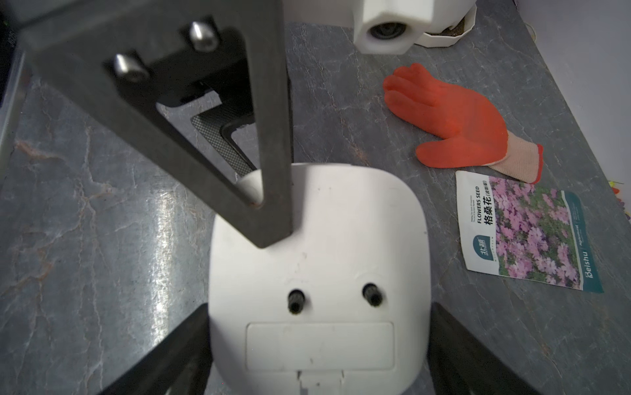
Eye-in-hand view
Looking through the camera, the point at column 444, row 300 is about 9 in away.
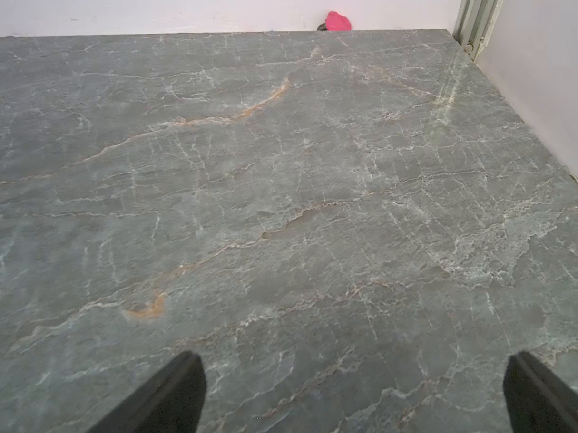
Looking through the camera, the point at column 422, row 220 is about 8 in away.
